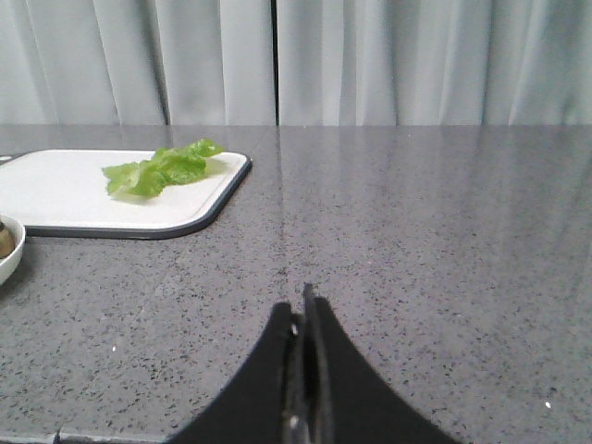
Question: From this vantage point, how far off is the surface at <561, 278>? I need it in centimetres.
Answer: The depth is 31.8 centimeters.

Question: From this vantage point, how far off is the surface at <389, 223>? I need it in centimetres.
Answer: The depth is 40.8 centimeters.

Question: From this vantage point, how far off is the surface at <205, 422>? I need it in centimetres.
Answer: The depth is 6.6 centimeters.

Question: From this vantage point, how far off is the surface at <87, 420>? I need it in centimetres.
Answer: The depth is 21.4 centimeters.

